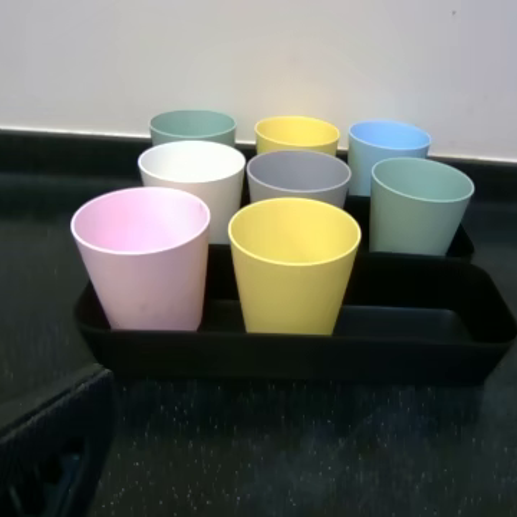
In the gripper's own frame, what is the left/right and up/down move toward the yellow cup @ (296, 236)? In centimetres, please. Aligning the claw with the yellow cup @ (296, 236) in the tool frame takes 2.4 cm to the left and 4.4 cm down.
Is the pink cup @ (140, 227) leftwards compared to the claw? Yes
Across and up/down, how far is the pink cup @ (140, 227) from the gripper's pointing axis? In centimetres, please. In the gripper frame, pointing the fingers straight at the pink cup @ (140, 227) calls for a shift of 11.9 cm to the left and 3.6 cm down.
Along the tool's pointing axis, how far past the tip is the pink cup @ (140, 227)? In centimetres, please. 18.7 cm.
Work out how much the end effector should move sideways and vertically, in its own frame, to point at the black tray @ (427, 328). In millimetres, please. Aligning the claw with the black tray @ (427, 328) in the tool frame takes 68 mm to the right and 117 mm down.
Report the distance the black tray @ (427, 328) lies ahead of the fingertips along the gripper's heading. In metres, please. 0.209 m more.
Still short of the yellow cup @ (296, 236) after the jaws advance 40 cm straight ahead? No
